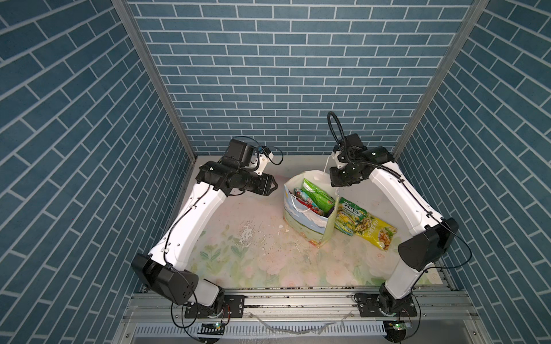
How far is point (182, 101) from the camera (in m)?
1.00
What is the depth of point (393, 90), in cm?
96.1
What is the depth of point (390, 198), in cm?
53.0
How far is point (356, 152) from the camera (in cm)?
61.3
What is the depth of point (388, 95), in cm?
98.2
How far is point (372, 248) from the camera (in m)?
0.90
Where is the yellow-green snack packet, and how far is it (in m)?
(370, 228), 0.913 m
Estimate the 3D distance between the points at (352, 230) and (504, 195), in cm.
50.2
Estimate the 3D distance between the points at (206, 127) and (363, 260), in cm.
98.6
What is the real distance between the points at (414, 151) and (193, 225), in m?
1.11
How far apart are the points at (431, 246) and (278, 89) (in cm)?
81.3
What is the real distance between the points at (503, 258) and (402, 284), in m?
0.35
